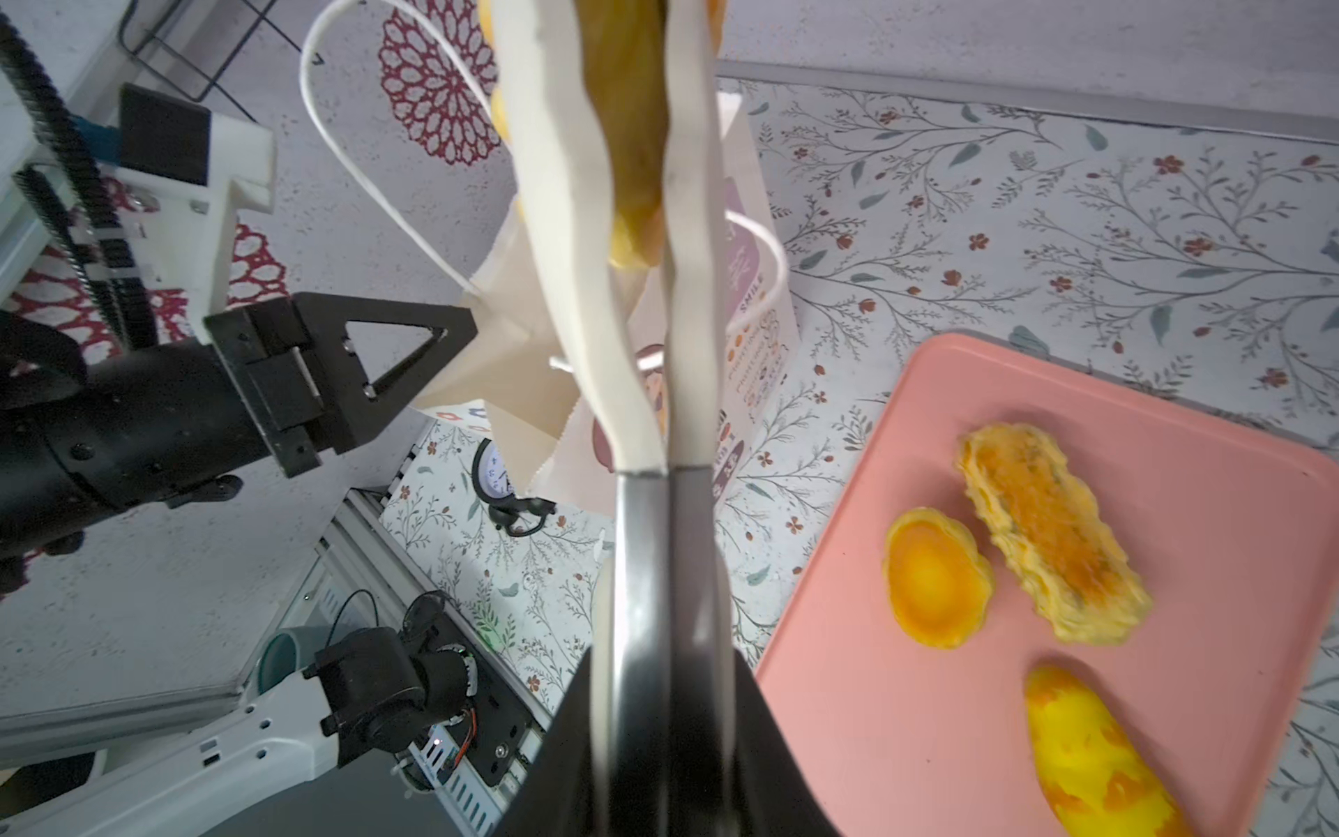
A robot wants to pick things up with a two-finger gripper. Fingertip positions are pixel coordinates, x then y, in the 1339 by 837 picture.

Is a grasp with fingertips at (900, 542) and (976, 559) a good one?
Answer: No

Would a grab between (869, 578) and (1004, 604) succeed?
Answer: Yes

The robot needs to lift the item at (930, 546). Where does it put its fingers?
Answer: [[868, 564], [1007, 598]]

